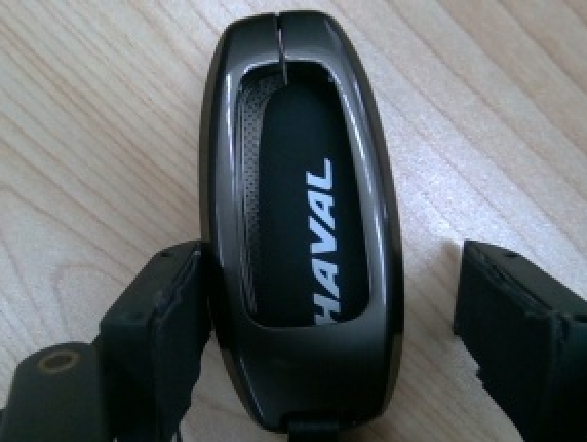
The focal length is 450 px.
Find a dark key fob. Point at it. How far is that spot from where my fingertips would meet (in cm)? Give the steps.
Where the fingertips would meet: at (330, 272), depth ≈ 11.2 cm
Dark key fob: at (296, 194), depth ≈ 8.7 cm
Forward = object depth - fingertip depth = 8.7 - 11.2 = -2.5 cm
Right of the fingertips ≈ -0.8 cm
Down from the fingertips ≈ -1.7 cm
Total distance = √(forward² + right² + down²) = √((-2.5)² + (-0.8)² + (-1.7)²) = 3.1 cm
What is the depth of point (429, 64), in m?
0.11
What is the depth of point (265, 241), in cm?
8.2
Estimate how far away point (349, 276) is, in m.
0.09
